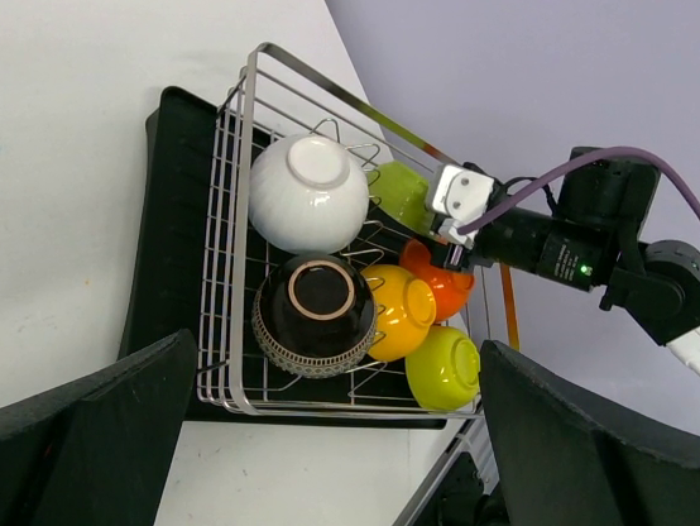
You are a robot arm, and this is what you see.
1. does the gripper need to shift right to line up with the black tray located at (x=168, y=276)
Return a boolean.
false
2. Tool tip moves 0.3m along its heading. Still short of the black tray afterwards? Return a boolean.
false
